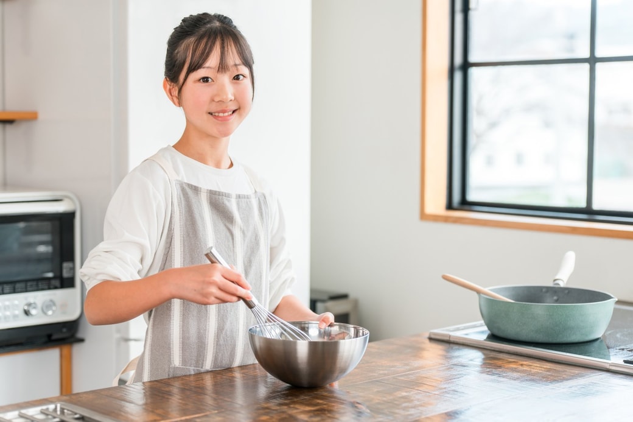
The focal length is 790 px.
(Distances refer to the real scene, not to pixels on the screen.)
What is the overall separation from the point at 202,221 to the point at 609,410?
0.79 metres

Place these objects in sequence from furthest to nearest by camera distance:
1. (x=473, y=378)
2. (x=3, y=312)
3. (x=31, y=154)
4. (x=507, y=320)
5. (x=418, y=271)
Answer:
1. (x=418, y=271)
2. (x=31, y=154)
3. (x=3, y=312)
4. (x=507, y=320)
5. (x=473, y=378)

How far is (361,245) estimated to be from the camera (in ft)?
11.4

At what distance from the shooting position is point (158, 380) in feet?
4.25

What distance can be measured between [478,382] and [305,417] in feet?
1.18

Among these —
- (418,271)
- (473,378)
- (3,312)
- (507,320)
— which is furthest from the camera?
(418,271)

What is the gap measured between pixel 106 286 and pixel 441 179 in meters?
2.15

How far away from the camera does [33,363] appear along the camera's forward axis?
2.42 m

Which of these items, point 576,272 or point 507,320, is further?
point 576,272

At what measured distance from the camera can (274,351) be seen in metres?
1.20

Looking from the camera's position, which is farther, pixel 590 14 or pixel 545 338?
pixel 590 14

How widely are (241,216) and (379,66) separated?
6.27 feet

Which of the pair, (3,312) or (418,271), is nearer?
(3,312)

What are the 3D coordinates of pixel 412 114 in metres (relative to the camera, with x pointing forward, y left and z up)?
(3.23, -0.39, 0.39)

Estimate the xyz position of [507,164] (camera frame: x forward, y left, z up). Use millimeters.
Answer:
(3230, -781, 191)

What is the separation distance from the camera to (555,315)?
1.54 m

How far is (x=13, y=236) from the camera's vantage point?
2334 mm

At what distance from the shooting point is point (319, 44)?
3.57 meters

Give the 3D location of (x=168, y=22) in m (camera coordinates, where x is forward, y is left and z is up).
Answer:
(2.37, 0.44, 0.56)

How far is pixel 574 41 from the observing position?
2.98 meters

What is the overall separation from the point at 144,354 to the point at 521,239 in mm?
1783

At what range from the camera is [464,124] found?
3.31 meters

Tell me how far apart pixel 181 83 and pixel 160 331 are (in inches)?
18.5
